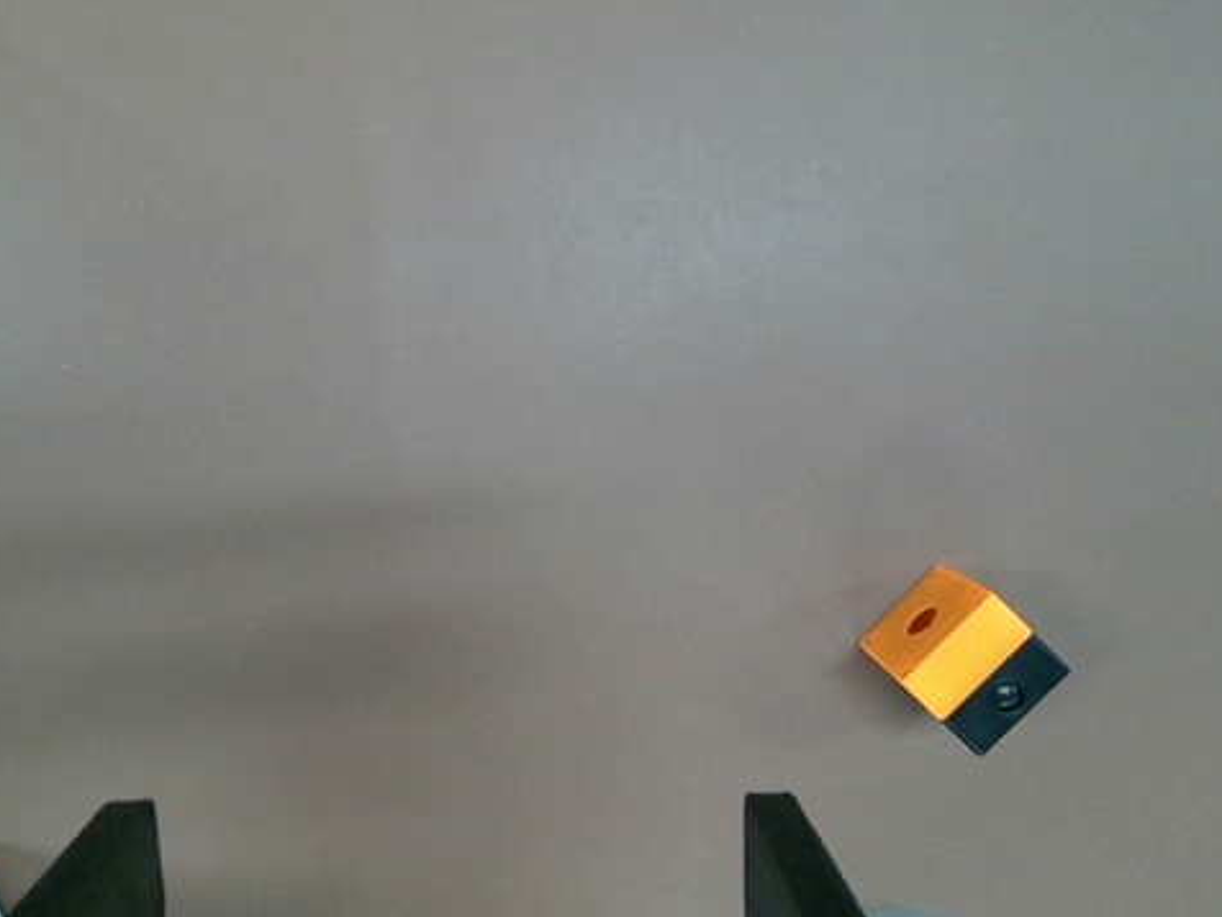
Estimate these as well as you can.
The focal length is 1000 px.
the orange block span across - 6.9 cm
